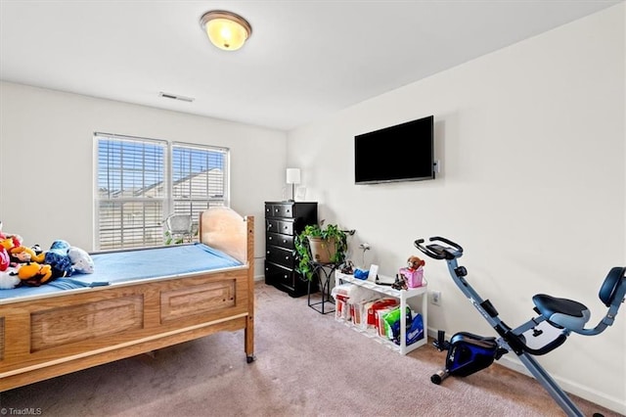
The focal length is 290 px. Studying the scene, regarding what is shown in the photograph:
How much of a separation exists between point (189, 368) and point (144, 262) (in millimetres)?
879

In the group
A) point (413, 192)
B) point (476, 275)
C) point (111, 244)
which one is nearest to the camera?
point (476, 275)

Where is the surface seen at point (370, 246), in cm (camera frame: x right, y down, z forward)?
(64, 42, 326)

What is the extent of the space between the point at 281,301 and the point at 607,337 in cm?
286

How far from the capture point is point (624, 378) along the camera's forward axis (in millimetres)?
1699

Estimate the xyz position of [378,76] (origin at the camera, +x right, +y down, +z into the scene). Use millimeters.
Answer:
(603, -1220, 2684)

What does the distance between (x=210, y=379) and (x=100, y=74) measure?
2.78m

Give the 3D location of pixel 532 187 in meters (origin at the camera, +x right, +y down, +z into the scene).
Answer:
(1.55, -0.15, 2.04)

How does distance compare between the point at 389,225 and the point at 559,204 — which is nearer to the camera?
the point at 559,204

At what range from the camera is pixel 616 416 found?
1681 millimetres

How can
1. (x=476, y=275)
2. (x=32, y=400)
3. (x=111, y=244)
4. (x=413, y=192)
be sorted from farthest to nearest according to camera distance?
(x=111, y=244), (x=413, y=192), (x=476, y=275), (x=32, y=400)

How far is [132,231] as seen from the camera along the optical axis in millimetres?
3605

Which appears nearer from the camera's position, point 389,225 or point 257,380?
point 257,380

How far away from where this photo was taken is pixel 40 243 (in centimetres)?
301

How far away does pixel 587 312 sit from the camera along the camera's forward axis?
1.47 metres

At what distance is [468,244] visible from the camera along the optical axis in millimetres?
2396

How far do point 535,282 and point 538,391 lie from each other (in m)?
0.69

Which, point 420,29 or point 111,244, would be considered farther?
point 111,244

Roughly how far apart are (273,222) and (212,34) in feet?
8.58

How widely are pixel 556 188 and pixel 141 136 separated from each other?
4.12m

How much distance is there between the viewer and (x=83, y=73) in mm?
2635

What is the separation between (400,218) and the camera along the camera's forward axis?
293 cm

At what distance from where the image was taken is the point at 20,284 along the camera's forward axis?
162cm
